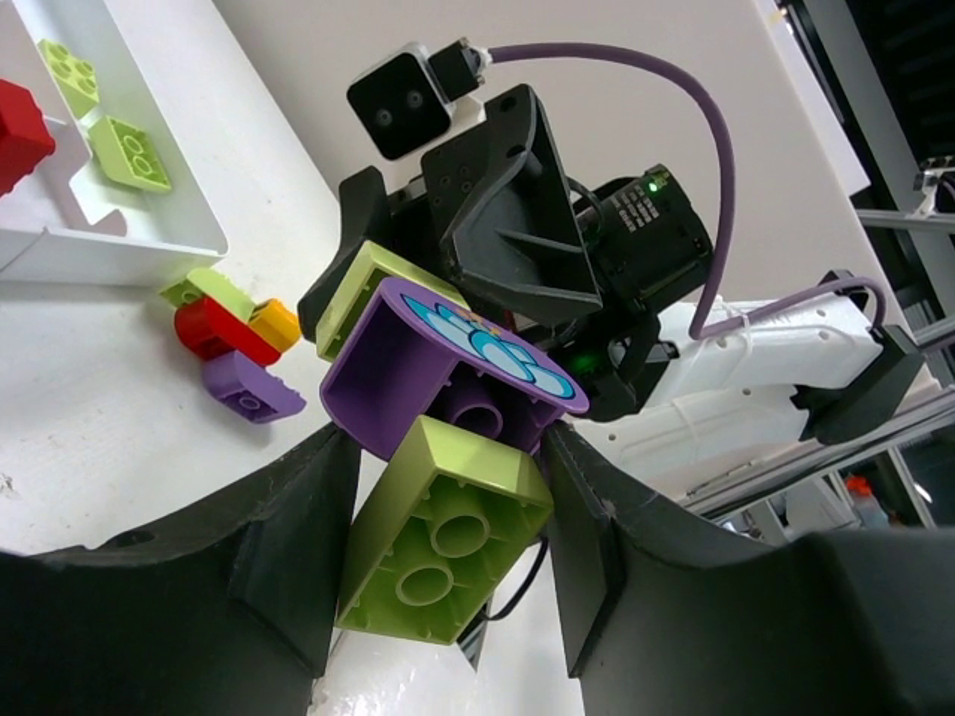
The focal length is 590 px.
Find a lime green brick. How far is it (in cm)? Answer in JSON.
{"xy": [458, 503], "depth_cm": 12.1}
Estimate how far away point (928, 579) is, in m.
0.032
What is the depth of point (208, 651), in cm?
6.8
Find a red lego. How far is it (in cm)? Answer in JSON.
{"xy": [27, 142], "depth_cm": 25.2}
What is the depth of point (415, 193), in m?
0.274
